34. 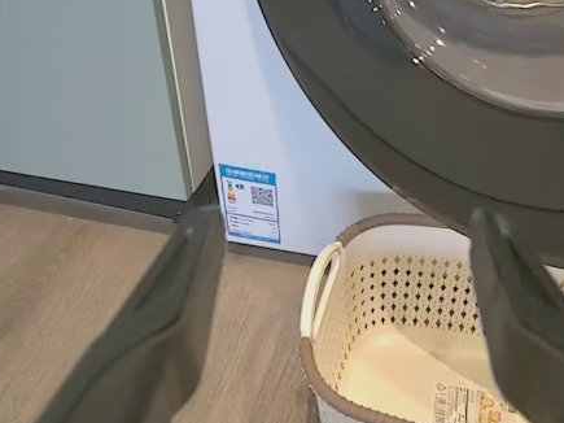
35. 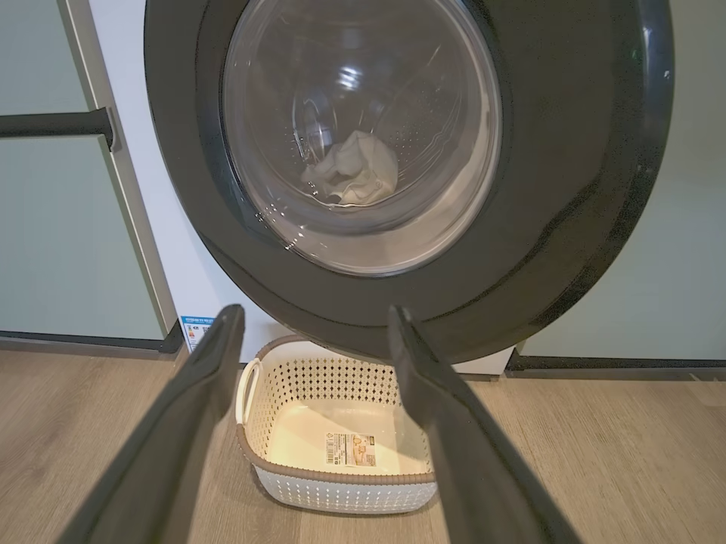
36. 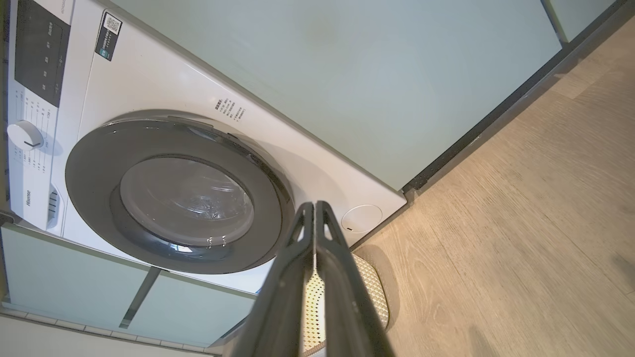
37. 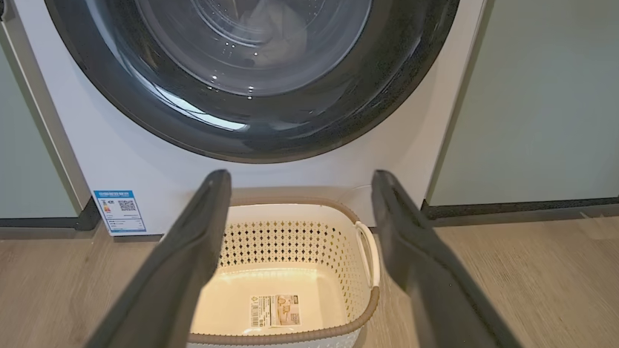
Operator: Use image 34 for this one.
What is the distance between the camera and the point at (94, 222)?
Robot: 92.9 centimetres
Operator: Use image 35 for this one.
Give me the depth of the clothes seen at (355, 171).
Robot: 50.2 centimetres
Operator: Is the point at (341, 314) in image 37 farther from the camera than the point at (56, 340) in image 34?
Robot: No
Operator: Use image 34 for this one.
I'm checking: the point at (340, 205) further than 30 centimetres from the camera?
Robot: Yes
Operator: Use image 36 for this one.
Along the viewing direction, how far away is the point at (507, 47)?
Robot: 40.7 centimetres
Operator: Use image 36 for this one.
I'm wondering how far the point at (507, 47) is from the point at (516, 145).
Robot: 22.2 centimetres
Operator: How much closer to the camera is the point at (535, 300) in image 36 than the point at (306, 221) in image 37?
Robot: 27.9 centimetres
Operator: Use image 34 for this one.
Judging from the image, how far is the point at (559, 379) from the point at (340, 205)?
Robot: 64.9 centimetres
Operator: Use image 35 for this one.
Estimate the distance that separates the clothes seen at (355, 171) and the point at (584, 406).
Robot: 61.1 centimetres
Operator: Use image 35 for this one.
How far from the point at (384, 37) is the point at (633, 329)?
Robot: 61.4 centimetres
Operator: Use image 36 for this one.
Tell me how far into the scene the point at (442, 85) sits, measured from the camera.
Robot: 44.1 centimetres
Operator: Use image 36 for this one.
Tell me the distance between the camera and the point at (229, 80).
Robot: 40.6 centimetres
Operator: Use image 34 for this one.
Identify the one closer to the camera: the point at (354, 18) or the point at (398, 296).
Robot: The point at (354, 18)
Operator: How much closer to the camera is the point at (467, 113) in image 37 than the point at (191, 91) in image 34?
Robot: 11.1 centimetres
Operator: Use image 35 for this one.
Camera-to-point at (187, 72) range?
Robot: 40.0 centimetres
